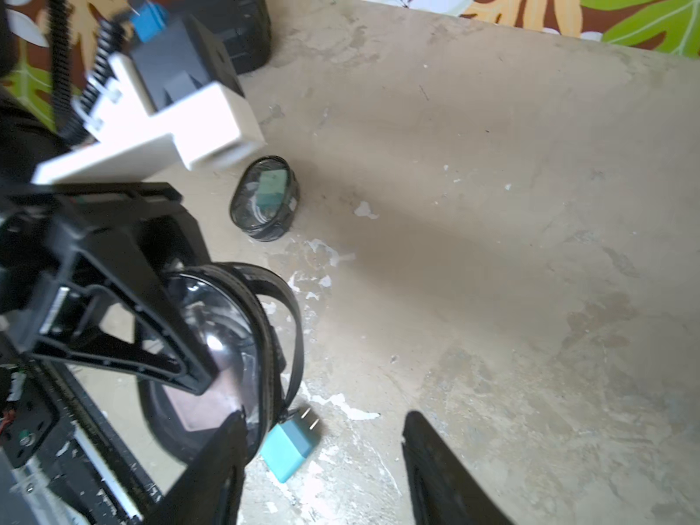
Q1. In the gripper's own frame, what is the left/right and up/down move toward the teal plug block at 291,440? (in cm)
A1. 3.2cm left, then 18.1cm down

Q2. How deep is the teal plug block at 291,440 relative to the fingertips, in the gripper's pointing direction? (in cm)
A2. 11.9cm

